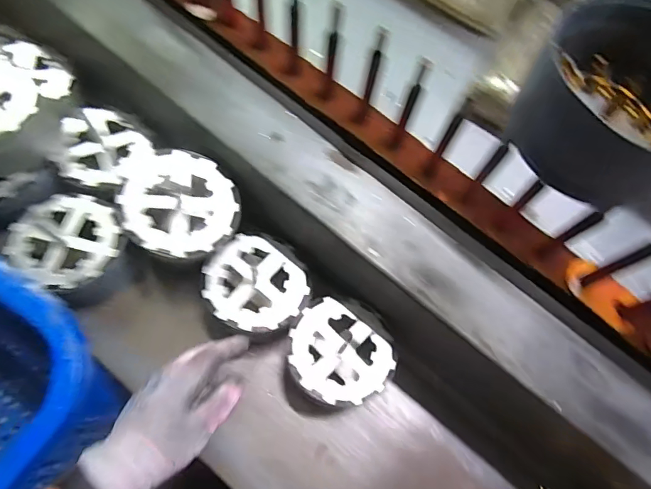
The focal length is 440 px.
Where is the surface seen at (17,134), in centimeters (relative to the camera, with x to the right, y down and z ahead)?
(-39.2, -14.0, 57.9)

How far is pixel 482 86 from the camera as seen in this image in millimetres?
514

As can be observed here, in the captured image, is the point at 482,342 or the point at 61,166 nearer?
the point at 482,342

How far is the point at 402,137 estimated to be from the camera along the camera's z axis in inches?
19.44

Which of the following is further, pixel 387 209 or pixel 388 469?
pixel 388 469

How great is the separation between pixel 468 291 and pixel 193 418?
30.6 cm

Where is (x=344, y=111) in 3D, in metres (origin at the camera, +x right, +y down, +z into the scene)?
(0.024, -0.155, 0.513)

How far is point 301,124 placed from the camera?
0.543 meters

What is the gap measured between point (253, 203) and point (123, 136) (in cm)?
20.2

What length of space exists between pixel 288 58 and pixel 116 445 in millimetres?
434

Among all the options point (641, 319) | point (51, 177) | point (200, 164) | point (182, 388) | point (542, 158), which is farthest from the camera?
point (51, 177)

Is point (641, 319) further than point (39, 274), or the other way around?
point (39, 274)

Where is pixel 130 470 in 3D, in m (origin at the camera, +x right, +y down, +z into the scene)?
(-0.146, 0.170, 0.339)

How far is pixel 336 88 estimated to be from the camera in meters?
0.511

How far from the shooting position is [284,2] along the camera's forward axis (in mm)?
462

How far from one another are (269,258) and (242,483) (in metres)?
0.280

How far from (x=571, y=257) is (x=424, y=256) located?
156 millimetres

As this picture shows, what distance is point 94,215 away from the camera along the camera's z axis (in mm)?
585

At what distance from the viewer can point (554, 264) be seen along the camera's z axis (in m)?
0.463

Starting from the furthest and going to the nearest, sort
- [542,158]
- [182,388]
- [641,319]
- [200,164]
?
[200,164] → [641,319] → [182,388] → [542,158]

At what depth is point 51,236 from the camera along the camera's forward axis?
57.1cm

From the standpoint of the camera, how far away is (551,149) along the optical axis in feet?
1.006

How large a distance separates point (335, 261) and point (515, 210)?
25.2 cm
